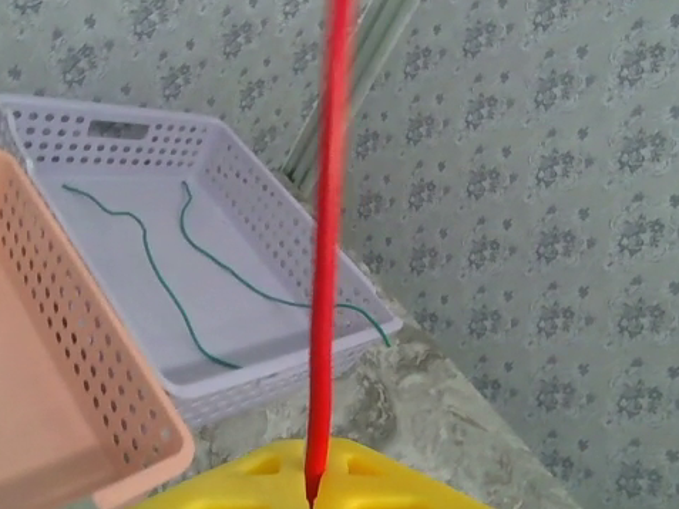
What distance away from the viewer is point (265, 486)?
0.240 ft

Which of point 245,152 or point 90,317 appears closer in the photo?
point 90,317

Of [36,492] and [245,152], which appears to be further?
[245,152]

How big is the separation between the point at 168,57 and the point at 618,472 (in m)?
0.671

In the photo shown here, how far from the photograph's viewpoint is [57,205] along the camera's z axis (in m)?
0.515

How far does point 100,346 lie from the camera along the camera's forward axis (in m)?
0.350

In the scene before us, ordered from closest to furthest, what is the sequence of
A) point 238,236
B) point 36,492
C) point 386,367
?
point 36,492, point 386,367, point 238,236

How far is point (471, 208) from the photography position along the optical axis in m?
0.712

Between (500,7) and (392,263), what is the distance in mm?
347

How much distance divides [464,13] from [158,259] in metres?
0.476

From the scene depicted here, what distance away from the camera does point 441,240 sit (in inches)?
29.21

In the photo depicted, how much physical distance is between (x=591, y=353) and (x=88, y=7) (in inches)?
24.84

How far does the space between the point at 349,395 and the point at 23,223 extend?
0.317 m

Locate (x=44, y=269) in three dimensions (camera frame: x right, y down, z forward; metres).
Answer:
(-0.212, 0.011, 0.387)

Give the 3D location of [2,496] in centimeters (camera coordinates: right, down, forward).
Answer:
(-19.4, 14.0, 30.4)

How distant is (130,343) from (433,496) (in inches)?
11.80

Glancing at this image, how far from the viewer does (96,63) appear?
0.559 meters

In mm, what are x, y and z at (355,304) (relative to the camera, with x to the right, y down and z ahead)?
(14, 49, 541)

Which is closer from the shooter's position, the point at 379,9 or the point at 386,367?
the point at 386,367

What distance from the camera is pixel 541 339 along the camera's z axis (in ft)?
2.186

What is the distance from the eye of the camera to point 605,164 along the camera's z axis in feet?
2.006

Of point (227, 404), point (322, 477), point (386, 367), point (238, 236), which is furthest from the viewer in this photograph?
point (238, 236)

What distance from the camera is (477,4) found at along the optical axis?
0.688 meters
